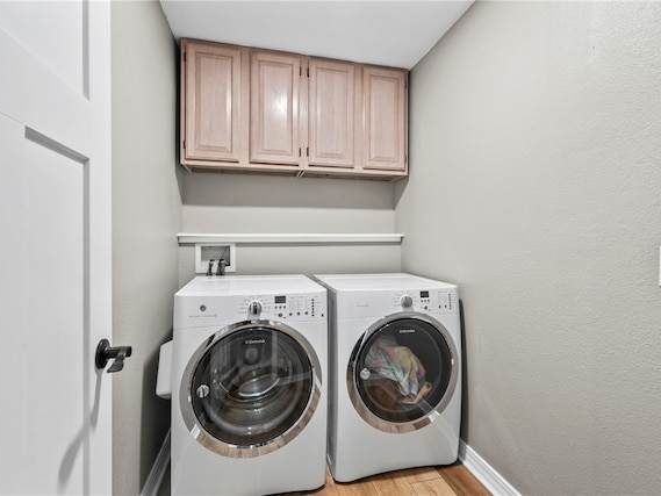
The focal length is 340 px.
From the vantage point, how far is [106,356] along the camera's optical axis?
78cm

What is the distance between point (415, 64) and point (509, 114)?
1079mm

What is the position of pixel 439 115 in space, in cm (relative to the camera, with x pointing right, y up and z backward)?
(66, 80, -204)

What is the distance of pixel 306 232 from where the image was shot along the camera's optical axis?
2.55 m

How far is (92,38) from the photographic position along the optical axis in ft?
2.50

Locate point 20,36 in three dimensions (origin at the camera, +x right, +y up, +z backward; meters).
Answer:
(-0.47, 0.32, -0.54)

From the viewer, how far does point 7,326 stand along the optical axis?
49cm

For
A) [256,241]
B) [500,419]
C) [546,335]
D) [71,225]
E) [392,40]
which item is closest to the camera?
[71,225]

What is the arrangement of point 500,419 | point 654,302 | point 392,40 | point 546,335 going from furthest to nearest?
point 392,40
point 500,419
point 546,335
point 654,302

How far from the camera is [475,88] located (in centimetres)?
172

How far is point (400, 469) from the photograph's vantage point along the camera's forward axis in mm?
1750

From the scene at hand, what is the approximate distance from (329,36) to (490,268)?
63.1 inches

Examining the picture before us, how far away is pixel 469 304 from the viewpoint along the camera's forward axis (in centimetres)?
178

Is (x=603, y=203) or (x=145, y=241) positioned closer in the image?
(x=603, y=203)

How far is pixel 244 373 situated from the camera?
1.59 meters

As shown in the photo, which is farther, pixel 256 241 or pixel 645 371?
pixel 256 241

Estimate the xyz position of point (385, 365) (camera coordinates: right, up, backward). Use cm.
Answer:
(28, -59, -173)

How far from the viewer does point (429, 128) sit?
2.16 m

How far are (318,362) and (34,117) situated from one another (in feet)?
4.48

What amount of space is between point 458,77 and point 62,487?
219cm

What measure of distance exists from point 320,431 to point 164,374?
76 centimetres

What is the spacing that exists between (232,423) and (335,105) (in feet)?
6.32

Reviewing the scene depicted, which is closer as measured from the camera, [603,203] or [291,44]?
[603,203]
